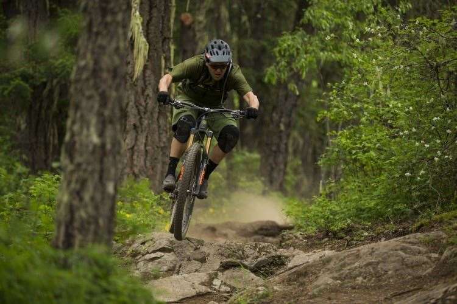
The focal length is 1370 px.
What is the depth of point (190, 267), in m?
16.641
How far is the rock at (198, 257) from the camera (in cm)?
1721.9
